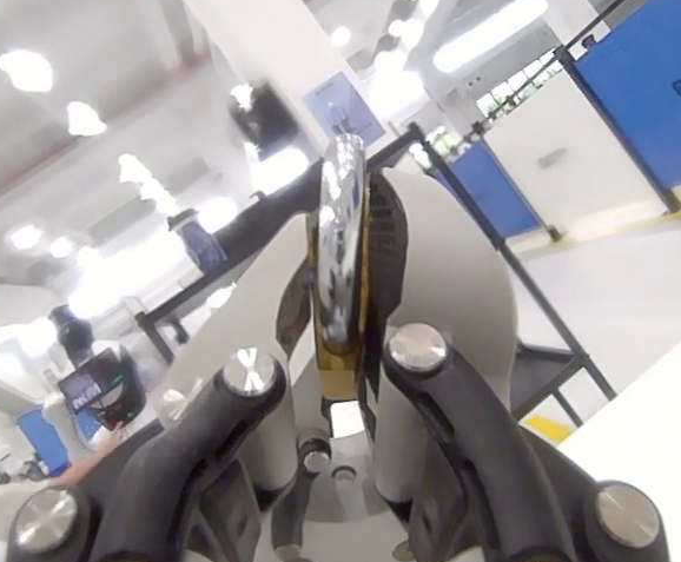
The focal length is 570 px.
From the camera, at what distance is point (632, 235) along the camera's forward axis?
3.390m

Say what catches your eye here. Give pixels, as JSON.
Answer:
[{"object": "brass lock", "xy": [336, 289]}]

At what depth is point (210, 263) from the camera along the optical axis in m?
1.385

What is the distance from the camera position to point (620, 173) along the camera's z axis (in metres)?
3.435

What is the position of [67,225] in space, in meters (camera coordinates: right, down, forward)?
(-2.803, -0.563, 5.856)

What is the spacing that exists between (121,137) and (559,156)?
13.475 ft

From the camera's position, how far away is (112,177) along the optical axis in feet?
18.961

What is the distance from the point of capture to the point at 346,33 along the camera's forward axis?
19.015ft

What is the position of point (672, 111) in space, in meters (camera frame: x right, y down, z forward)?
(1.732, -0.875, 2.815)

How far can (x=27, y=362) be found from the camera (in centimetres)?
566.1

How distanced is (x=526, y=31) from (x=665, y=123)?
323.7 cm

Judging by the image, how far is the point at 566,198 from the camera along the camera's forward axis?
160.44 inches

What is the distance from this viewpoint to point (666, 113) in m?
2.864
